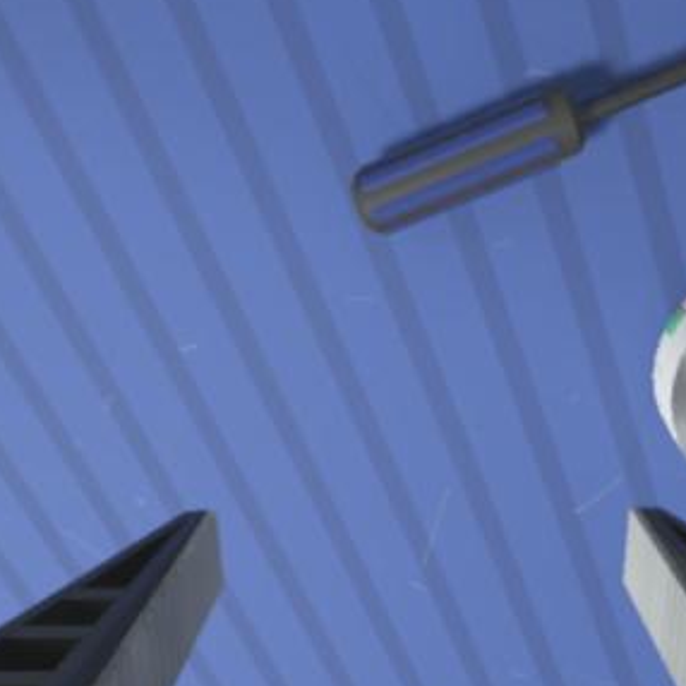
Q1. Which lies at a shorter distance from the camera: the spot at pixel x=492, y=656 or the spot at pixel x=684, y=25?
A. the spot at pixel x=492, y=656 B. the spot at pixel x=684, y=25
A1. B.

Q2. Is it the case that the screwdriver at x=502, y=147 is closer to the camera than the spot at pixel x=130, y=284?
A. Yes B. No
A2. A.

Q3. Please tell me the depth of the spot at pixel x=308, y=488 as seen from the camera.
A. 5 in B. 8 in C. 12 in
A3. C.

